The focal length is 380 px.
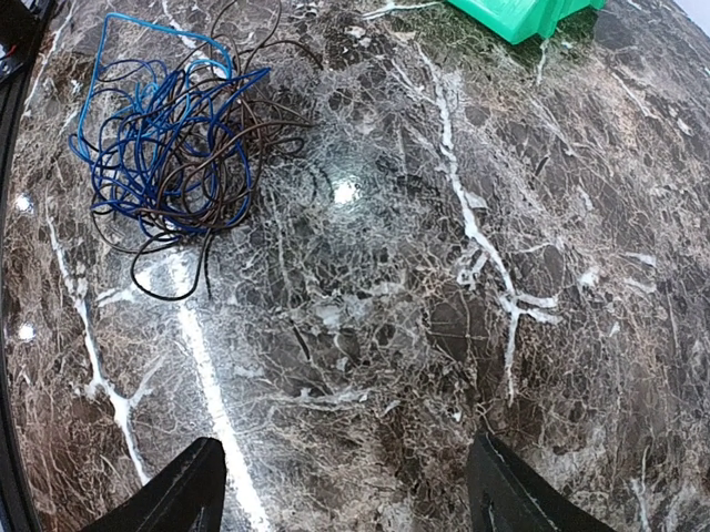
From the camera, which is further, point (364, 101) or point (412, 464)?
point (364, 101)

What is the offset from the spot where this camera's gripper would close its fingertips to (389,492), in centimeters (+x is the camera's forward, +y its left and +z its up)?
(6.1, -2.1, -5.3)

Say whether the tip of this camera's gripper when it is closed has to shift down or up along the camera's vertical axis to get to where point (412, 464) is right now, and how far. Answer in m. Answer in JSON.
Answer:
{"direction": "down", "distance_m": 0.039}

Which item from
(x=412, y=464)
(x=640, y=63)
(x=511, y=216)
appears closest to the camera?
(x=412, y=464)

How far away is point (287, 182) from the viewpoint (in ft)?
0.679

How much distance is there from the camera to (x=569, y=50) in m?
0.217

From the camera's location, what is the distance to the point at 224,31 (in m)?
0.258

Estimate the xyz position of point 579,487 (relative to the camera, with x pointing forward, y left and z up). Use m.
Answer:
(0.142, -0.117, -0.109)

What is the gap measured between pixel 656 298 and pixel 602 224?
2.10 inches

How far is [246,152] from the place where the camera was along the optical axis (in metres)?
0.212

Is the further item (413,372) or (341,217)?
(341,217)

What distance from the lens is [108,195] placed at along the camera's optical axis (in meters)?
0.223

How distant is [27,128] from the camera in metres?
0.268

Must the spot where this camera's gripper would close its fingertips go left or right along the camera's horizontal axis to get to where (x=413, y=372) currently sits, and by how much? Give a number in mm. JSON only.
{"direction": "right", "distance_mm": 31}

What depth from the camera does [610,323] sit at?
0.163 m

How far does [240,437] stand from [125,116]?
239 millimetres

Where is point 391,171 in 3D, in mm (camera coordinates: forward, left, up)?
(202, -25, 52)

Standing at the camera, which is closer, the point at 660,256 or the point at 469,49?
the point at 660,256

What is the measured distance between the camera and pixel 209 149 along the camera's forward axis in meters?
0.218

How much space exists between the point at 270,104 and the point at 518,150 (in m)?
0.155

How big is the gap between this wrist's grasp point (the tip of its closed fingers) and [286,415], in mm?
84

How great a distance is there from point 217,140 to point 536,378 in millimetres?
226

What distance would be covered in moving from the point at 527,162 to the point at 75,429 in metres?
0.313

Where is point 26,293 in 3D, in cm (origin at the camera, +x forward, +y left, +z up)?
(21.1, 23.4, -1.9)

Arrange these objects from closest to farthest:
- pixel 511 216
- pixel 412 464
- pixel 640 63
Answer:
1. pixel 412 464
2. pixel 511 216
3. pixel 640 63

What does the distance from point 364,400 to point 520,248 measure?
10.9 centimetres

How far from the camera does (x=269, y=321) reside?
185 millimetres
